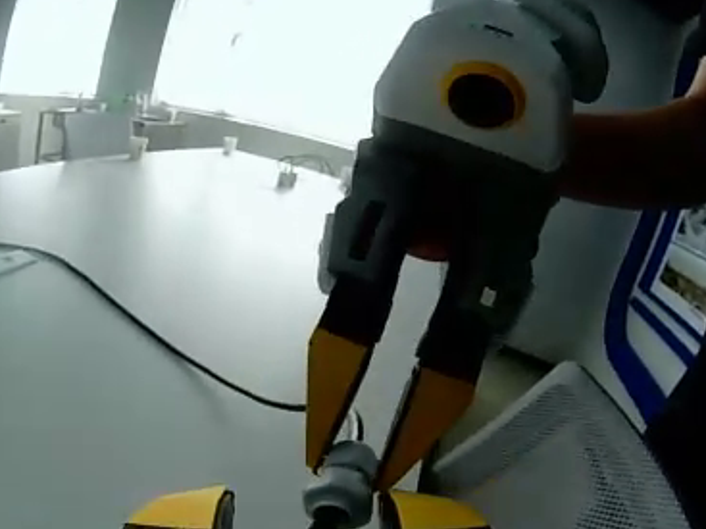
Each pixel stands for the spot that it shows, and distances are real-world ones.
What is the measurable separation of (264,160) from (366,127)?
81.5 centimetres

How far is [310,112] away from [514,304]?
262.9cm

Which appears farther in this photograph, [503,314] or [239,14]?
[239,14]

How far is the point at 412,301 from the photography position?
2.451 feet

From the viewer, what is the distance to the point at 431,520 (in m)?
0.086

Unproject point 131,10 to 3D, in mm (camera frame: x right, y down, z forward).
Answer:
(-1713, -2183, 2527)

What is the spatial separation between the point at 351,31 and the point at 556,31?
103.89 inches

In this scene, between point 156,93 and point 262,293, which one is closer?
point 262,293

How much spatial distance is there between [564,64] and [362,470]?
159 millimetres

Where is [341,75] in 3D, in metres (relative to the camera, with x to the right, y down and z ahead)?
(-0.046, -1.223, 2.442)

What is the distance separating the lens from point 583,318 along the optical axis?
227.6cm

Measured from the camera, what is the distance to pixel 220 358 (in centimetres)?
41.3

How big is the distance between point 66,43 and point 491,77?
4.245 m

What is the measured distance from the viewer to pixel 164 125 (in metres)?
2.444

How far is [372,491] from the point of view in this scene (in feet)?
0.426

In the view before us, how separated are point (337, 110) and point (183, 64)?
1.275 metres

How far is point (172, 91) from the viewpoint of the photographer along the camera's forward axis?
271.2 centimetres

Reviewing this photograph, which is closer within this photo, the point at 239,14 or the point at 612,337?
the point at 612,337

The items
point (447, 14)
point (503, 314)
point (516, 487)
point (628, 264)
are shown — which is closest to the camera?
point (447, 14)

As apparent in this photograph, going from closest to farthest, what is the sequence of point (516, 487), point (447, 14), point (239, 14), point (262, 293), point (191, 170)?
point (447, 14) → point (516, 487) → point (262, 293) → point (191, 170) → point (239, 14)

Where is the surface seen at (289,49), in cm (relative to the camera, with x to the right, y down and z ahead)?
(-38.4, -147.0, 246.4)

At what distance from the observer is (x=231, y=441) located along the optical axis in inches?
12.18

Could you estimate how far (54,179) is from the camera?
853 millimetres
